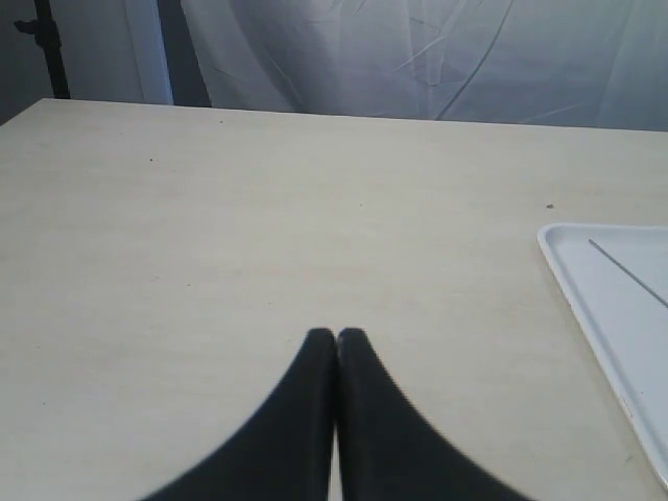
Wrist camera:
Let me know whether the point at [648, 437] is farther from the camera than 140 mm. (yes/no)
Yes
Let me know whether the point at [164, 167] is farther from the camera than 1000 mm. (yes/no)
No
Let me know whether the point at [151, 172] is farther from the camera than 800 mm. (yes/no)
No
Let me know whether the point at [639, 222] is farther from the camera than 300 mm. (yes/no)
Yes
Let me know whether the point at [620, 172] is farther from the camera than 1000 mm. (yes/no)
No
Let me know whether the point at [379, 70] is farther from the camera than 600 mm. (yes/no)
Yes
